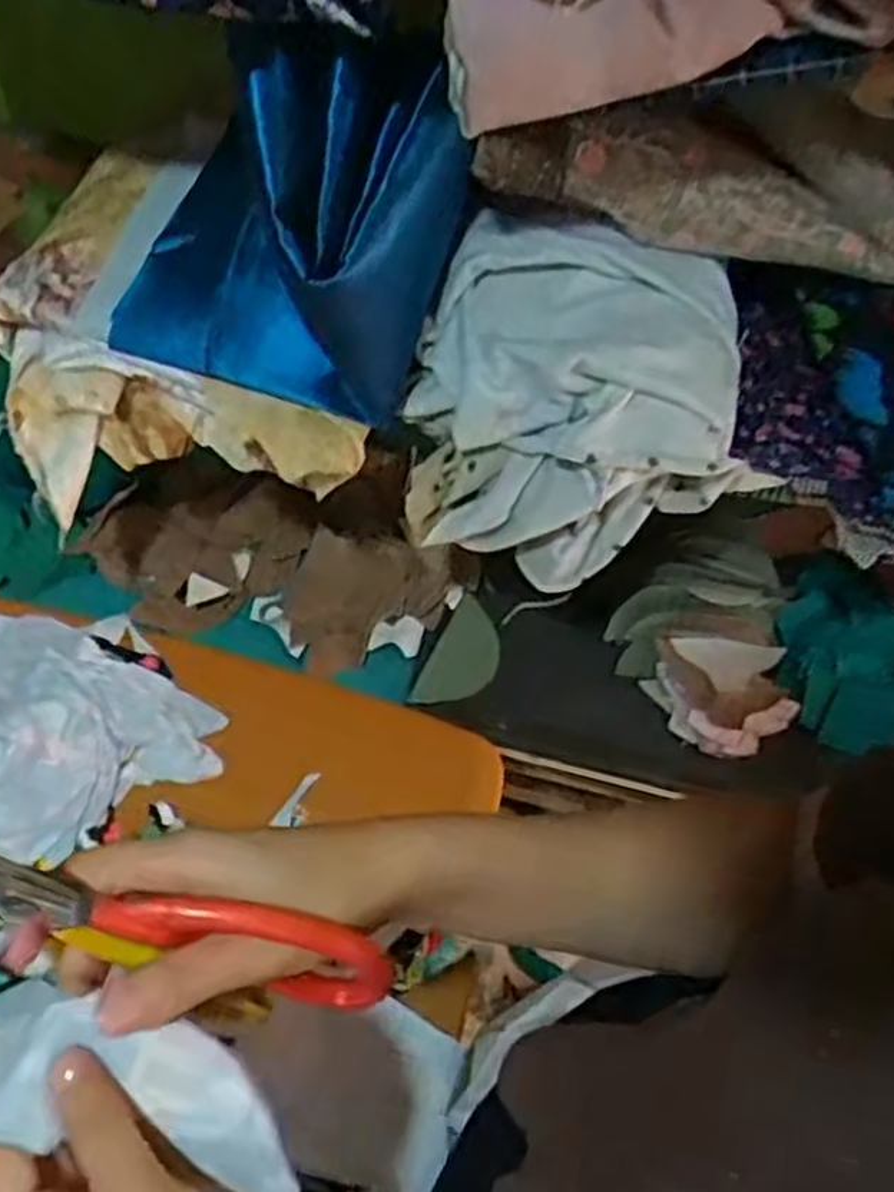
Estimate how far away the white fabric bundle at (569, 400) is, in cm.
59.2
